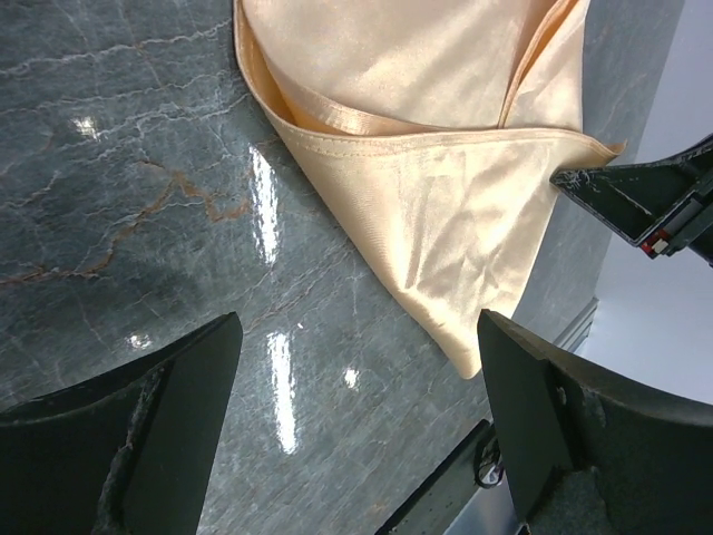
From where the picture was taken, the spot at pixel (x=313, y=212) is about 0.182 m away.
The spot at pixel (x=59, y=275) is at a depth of 0.119 m.
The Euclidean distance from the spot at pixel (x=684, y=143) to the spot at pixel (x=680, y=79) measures 0.081 m.
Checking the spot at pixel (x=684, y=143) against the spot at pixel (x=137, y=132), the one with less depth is the spot at pixel (x=137, y=132).
